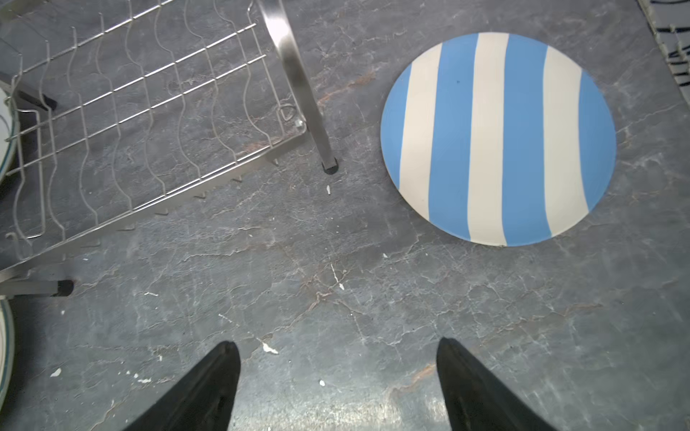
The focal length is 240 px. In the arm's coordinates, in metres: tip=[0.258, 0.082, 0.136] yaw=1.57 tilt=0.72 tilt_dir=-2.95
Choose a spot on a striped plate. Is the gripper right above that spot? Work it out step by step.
Striped plate: at (499, 130)
Going straight down, the gripper lands at: (357, 308)
Error right in the picture ~ 0.140 m
Error up in the picture ~ 0.152 m
Picture right, in the arm's axes = (cos(yaw), sin(yaw)) = (cos(1.57), sin(1.57)) = (0.001, 1.000)
Picture up, in the arm's axes = (-sin(yaw), cos(yaw)) = (-1.000, 0.001)
Move = error right * picture right + error up * picture up = 0.140 * (0.001, 1.000) + 0.152 * (-1.000, 0.001) = (-0.152, 0.140) m
Target = tip + move = (0.258, 0.082) + (-0.152, 0.140) = (0.106, 0.222) m
Distance to move = sqrt((-0.152)**2 + 0.140**2) = 0.207 m
Lined up (within 0.02 m)? 0.207 >= 0.02, so no
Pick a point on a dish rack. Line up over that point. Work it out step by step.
Dish rack: at (137, 130)
Going straight down, the gripper lands at: (357, 308)
Error right in the picture ~ -0.258 m
Error up in the picture ~ 0.186 m
Picture right, in the arm's axes = (cos(yaw), sin(yaw)) = (cos(1.57), sin(1.57)) = (0.001, 1.000)
Picture up, in the arm's axes = (-sin(yaw), cos(yaw)) = (-1.000, 0.001)
Move = error right * picture right + error up * picture up = -0.258 * (0.001, 1.000) + 0.186 * (-1.000, 0.001) = (-0.186, -0.258) m
Target = tip + move = (0.258, 0.082) + (-0.186, -0.258) = (0.072, -0.176) m
Distance to move = sqrt((-0.186)**2 + (-0.258)**2) = 0.318 m
Already lined up (within 0.02 m)? 0.318 >= 0.02, so no
